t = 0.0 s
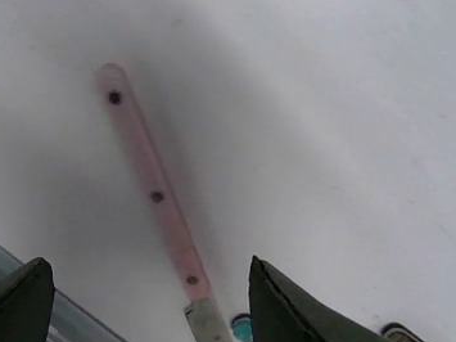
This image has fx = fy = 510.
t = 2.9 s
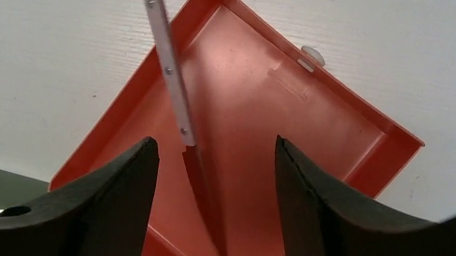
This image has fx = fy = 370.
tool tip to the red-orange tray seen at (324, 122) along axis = 10 cm
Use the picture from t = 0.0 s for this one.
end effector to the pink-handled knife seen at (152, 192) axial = 7 cm
